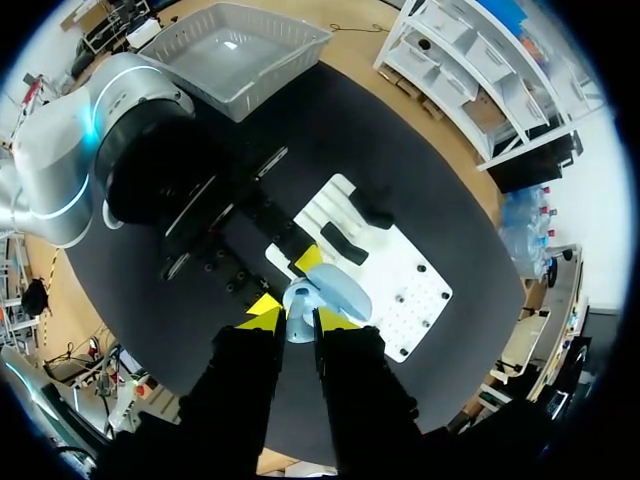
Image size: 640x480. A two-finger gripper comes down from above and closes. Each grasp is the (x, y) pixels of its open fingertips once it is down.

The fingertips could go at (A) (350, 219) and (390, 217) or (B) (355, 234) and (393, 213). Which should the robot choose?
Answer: B

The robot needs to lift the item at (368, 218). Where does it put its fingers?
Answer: [[348, 187], [379, 237]]

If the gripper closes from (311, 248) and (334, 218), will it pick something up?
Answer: No

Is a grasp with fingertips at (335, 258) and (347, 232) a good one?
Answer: Yes

